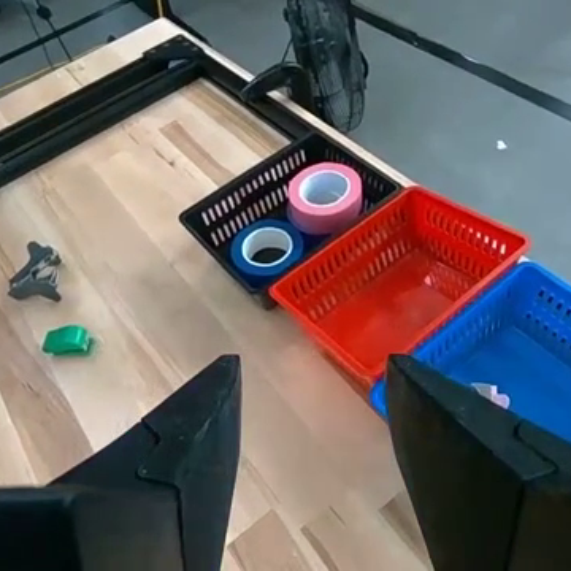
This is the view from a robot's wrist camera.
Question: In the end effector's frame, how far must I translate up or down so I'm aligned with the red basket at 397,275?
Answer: In the gripper frame, the vertical correction needed to align with the red basket at 397,275 is 8.7 centimeters down.

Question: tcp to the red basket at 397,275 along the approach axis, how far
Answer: Something like 31.0 centimeters.

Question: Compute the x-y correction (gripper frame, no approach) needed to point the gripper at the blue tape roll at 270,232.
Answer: It's 1.3 centimeters left and 5.9 centimeters down in the gripper's frame.

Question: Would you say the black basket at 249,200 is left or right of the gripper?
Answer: Hmm, left.

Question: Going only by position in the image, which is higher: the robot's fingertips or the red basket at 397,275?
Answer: The red basket at 397,275 is higher in the image.

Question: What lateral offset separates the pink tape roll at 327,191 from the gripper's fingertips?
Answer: Approximately 3.7 centimeters right.

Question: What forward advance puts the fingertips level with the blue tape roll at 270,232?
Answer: 34.2 centimeters or so.

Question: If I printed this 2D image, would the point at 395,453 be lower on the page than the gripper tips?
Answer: Yes.

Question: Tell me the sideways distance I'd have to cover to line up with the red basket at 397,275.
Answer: About 9.3 centimeters right.

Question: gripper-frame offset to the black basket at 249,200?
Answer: The fingertips will meet the black basket at 249,200 after a gripper-frame move of 3.1 centimeters left, 3.7 centimeters down and 37.1 centimeters forward.

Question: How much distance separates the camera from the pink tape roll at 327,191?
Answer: I'd say 44.7 centimeters.

